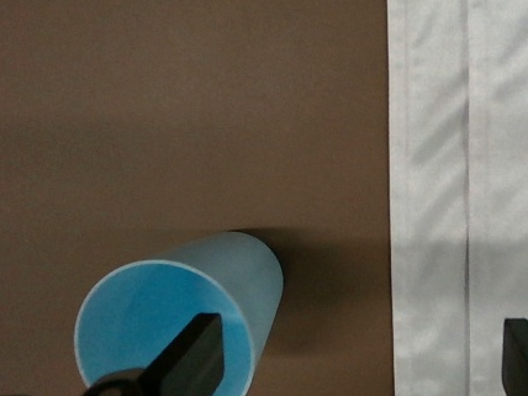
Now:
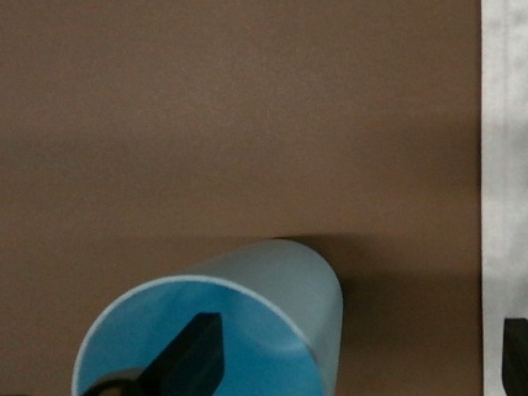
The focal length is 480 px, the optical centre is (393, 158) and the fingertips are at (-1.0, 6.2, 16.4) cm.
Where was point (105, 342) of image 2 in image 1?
[95, 312]
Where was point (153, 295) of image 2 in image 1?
[131, 276]
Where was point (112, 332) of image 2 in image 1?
[100, 305]
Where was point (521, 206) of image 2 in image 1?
[419, 207]
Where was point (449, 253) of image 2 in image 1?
[365, 240]
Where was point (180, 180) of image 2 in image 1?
[153, 179]
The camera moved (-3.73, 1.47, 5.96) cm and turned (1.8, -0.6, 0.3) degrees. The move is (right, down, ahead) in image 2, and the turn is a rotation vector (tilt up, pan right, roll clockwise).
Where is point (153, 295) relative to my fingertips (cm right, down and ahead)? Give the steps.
Same point in image 1: (131, 276)
Lens distortion: small, but the shift is too small to rely on once the turn is undone
Estimated depth ~ 16.3 cm
Right of the camera = (x - centre x) * depth / focal length = (153 - 393) * 16.3 / 480 = -8.2 cm
Down from the camera = (y - centre y) * depth / focal length = (295 - 158) * 16.3 / 480 = 4.7 cm
Offset = (right, down, depth) - fingertips = (-8.2, 4.7, 16.3) - (-1.0, 6.2, 16.4) = (-7.2, -1.5, -0.1) cm
If I closed now, would that point be between the fingertips? no
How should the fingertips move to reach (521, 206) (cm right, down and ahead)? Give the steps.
Same point in image 1: (419, 207)
Lens distortion: small
With the camera's turn undone = (419, 207) rotated by (-1.8, 0.6, -0.3) degrees = (424, 222)
Parallax in x = 424 - 521 = -97 px
Pixels from centre = 424 - 393 = 31 px
Depth = (focal length * move right - pixels from centre * move ahead) / parallax = (480 * (-3.73) - 31 * 5.96) / (-97) = (-1790.4 - 184.76) / (-97) = -1975.16 / (-97) = 20.4 cm
Right of the camera = (x - centre x) * depth / focal length = (521 - 393) * 20.4 / 480 = 5.4 cm
Down from the camera = (y - centre y) * depth / focal length = (206 - 158) * 20.4 / 480 = 2.0 cm
Offset = (right, down, depth) - fingertips = (5.4, 2.0, 20.4) - (-1.0, 6.2, 16.4) = (6.4, -4.2, 4.0) cm
If I closed now, would that point be between the fingertips? no
